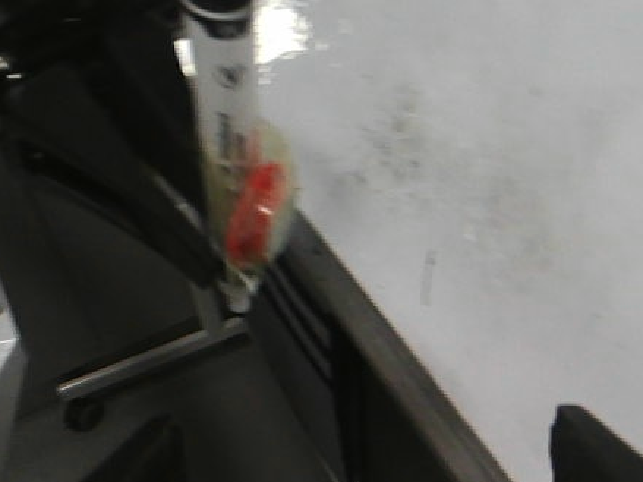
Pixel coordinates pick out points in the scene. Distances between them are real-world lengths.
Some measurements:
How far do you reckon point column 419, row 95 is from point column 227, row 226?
17.1 cm
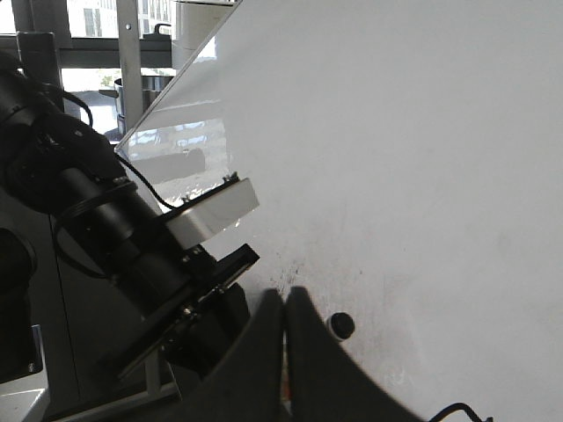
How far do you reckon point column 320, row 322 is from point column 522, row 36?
37.5 cm
